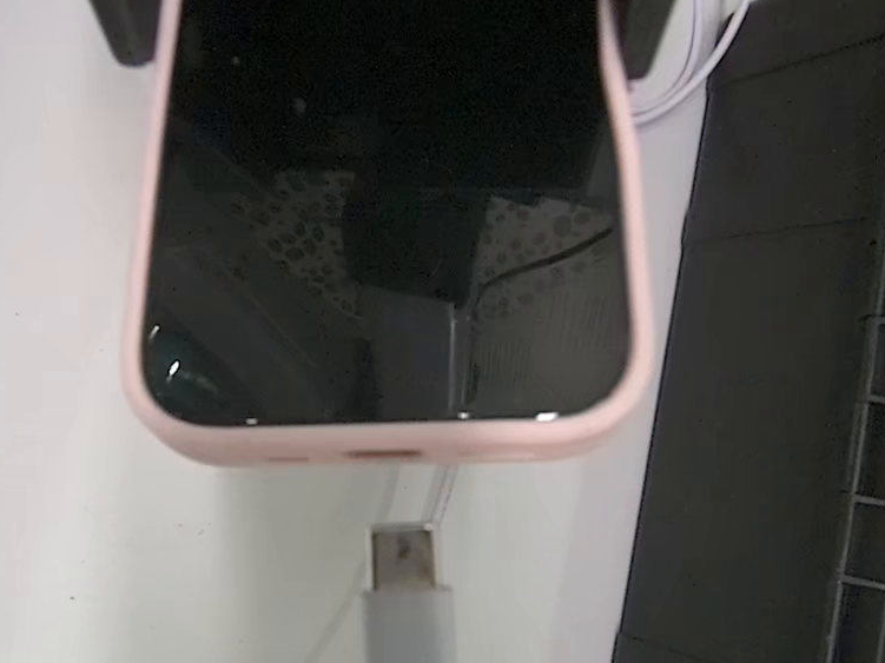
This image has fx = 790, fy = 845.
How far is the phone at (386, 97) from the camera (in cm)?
11.9
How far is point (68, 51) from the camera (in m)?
0.212
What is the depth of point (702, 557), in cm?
32.9
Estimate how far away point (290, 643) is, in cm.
26.4
